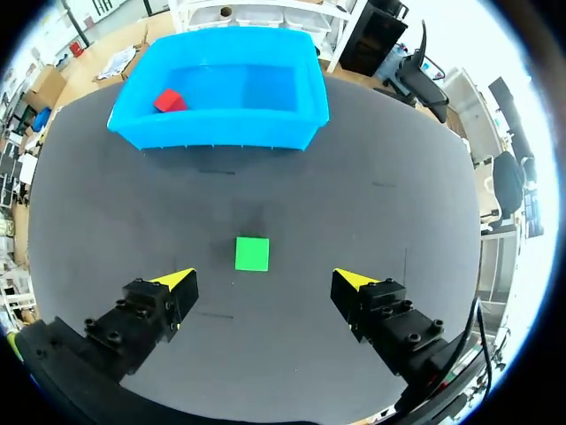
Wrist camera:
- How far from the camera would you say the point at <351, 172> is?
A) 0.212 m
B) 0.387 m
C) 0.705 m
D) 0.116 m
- A) 0.212 m
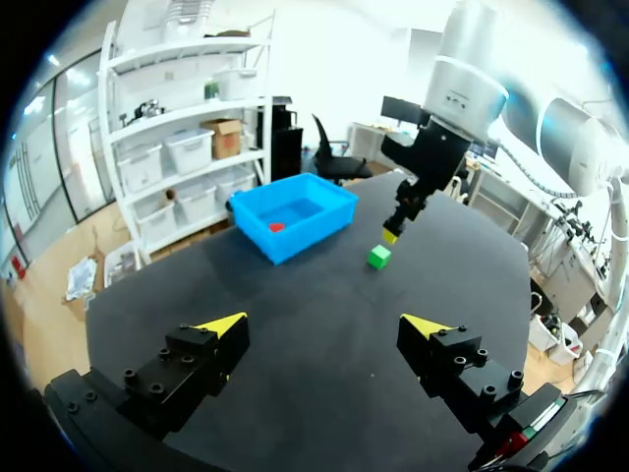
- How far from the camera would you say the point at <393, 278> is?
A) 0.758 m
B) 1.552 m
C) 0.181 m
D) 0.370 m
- D) 0.370 m
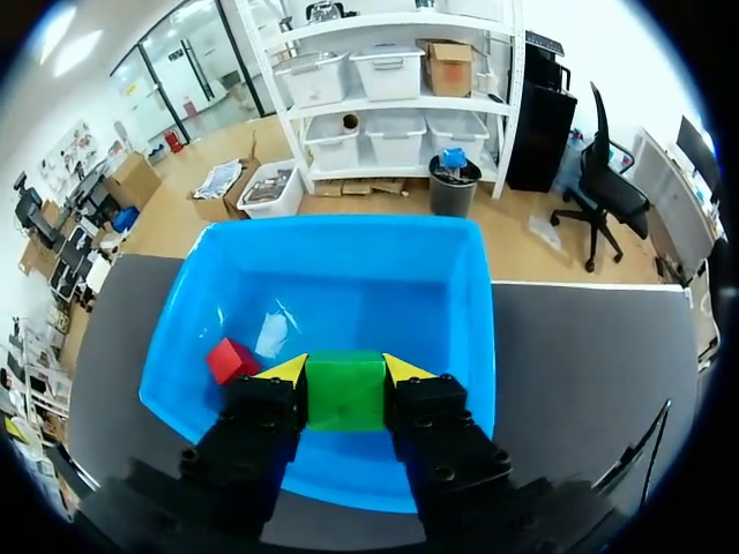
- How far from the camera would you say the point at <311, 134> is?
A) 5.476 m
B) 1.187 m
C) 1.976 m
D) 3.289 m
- B) 1.187 m
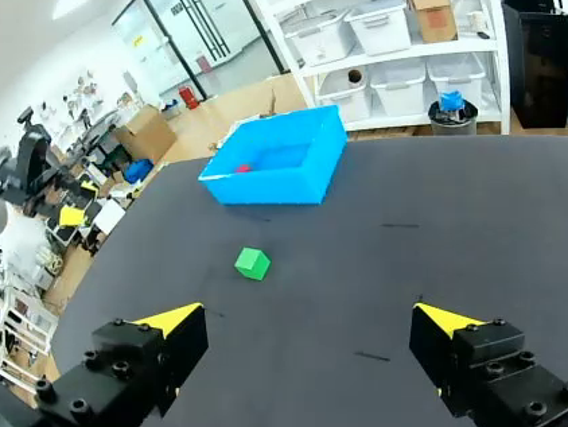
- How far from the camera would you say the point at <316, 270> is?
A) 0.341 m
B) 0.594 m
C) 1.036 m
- A) 0.341 m
